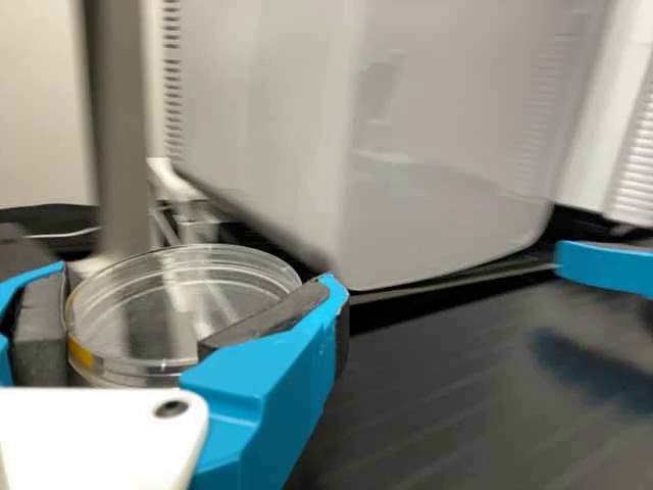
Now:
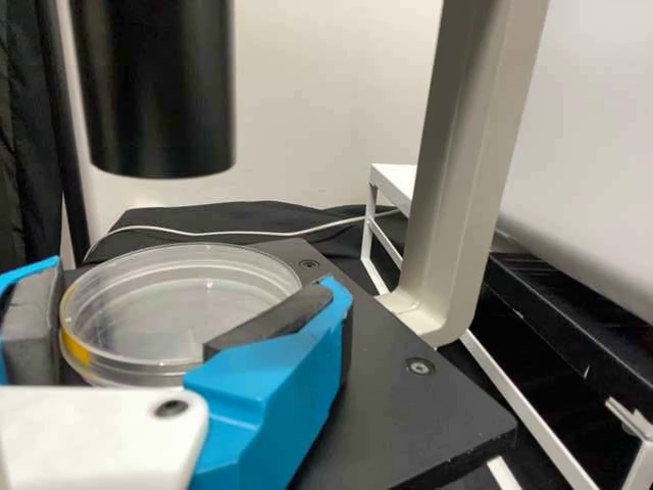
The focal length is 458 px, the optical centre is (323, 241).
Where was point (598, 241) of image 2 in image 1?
[257, 200]
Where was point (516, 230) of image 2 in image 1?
[223, 201]
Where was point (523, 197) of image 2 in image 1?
[222, 174]
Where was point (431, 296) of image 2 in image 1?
[115, 252]
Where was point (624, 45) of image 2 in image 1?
[246, 54]
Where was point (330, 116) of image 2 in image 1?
hidden
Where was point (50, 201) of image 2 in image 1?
out of view
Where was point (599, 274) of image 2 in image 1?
[262, 225]
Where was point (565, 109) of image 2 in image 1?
[229, 103]
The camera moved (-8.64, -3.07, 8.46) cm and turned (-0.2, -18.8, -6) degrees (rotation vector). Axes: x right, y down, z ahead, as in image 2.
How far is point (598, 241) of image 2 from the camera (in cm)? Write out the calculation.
Same point in image 1: (257, 200)
Lens distortion: small
With the camera's turn undone = (257, 200) rotated by (0.2, 18.8, 6) degrees = (413, 199)
Shift in x = 413 - 598 = -185 px
Pixels from centre = 413 - 323 = 90 px
Depth = (focal length * move right - pixels from centre * move ahead) / shift = (458 * (-8.64) - 90 * 8.46) / (-185) = (-3957.12 - 761.4) / (-185) = -4718.52 / (-185) = 25.5 cm
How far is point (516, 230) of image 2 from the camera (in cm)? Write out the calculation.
Same point in image 1: (223, 201)
Lens distortion: small
With the camera's turn undone = (223, 201) rotated by (0.2, 18.8, 6) degrees = (380, 198)
Shift in x = 380 - 516 = -136 px
Pixels from centre = 380 - 323 = 57 px
Depth = (focal length * move right - pixels from centre * move ahead) / shift = (458 * (-8.64) - 57 * 8.46) / (-136) = (-3957.12 - 482.22) / (-136) = -4439.34 / (-136) = 32.6 cm
